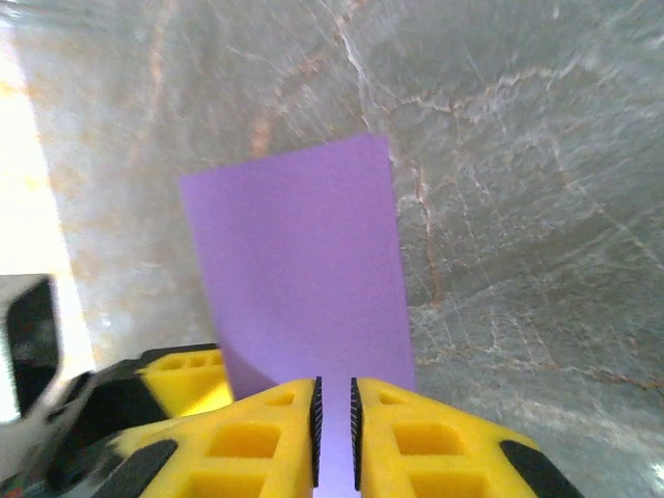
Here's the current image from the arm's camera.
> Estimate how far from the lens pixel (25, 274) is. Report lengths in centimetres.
About 15.5 cm
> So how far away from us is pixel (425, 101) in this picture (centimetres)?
About 11.2 cm
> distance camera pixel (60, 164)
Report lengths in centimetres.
About 48.9 cm
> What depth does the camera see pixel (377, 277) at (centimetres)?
About 13.8 cm
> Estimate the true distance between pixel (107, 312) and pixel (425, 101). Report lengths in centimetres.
About 46.2 cm
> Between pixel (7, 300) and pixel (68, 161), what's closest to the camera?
Pixel (7, 300)
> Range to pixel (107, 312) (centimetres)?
About 45.7 cm
